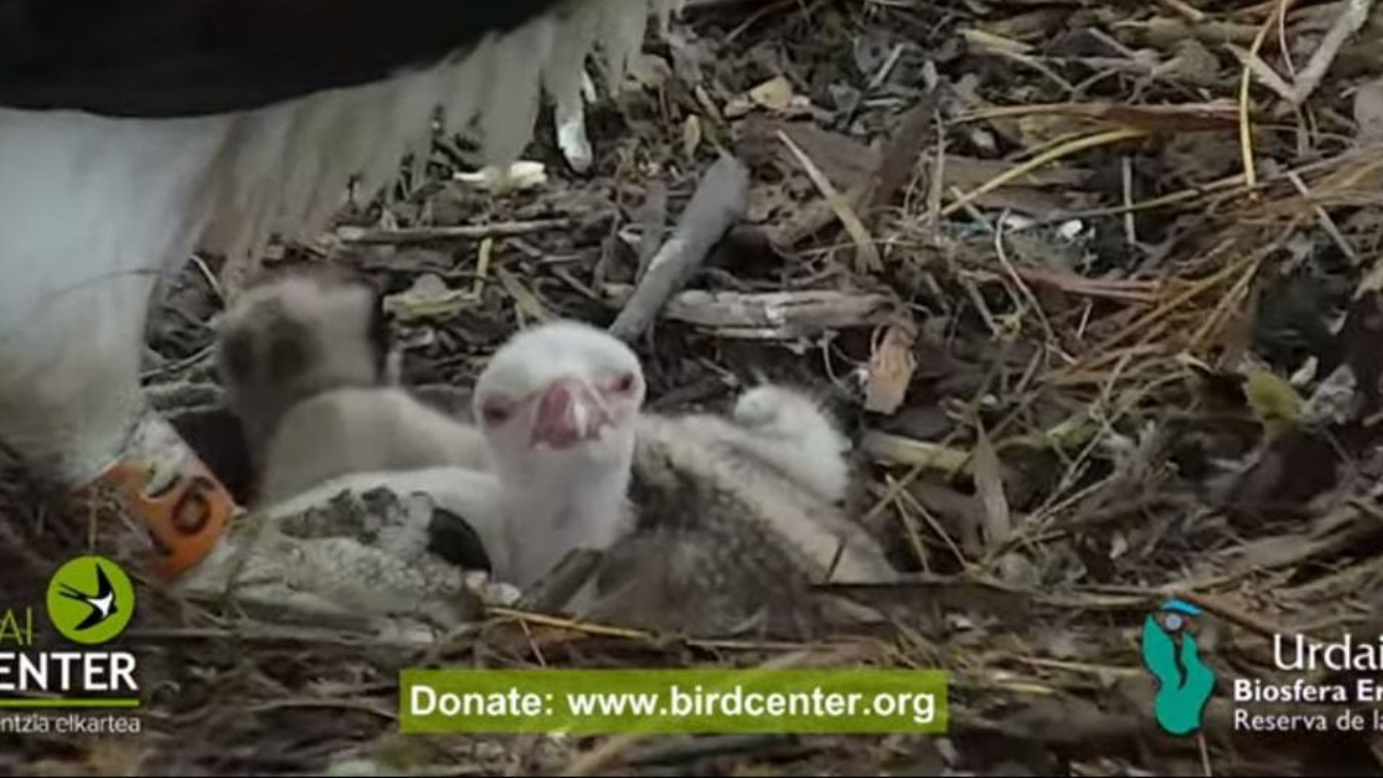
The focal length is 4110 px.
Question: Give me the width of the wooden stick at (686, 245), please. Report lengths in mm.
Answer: 9 mm

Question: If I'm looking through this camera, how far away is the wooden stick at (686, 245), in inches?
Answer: 38 in

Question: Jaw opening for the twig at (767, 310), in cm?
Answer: 1 cm

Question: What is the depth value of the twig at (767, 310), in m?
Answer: 0.96 m

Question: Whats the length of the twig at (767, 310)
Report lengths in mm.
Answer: 66 mm

